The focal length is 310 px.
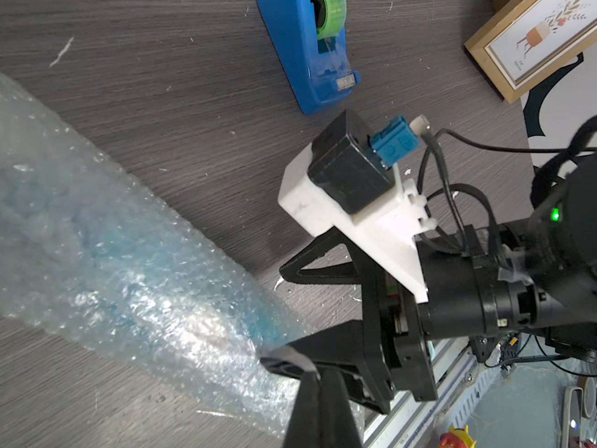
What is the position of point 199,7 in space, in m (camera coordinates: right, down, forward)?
(-0.077, -0.161, 0.244)

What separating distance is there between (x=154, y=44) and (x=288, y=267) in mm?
180

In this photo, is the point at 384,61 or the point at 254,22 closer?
the point at 254,22

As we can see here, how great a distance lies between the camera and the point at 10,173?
5.22 inches

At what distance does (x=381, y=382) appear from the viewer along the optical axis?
0.549 feet

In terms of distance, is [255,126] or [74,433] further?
[255,126]

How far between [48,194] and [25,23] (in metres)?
0.121

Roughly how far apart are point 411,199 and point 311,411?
0.105m

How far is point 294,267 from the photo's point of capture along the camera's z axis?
0.231 metres

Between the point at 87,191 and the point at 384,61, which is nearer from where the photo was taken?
the point at 87,191

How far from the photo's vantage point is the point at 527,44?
17.64 inches

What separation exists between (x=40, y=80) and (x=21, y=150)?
85mm

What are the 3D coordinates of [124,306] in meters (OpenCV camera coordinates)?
(-0.087, 0.039, 0.160)

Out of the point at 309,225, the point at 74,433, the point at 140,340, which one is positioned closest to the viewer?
the point at 309,225

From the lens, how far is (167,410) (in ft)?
0.740

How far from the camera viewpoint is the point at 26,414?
18.7 centimetres

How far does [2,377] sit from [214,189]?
0.519 ft

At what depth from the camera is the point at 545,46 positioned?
45.1cm

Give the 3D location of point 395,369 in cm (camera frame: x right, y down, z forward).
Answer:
(5.4, 7.4, 16.5)

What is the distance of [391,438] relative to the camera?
13.63 inches

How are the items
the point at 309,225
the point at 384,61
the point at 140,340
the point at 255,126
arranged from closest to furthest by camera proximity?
the point at 309,225 < the point at 140,340 < the point at 255,126 < the point at 384,61

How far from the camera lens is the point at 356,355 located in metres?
0.164

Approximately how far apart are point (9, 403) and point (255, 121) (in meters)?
0.233
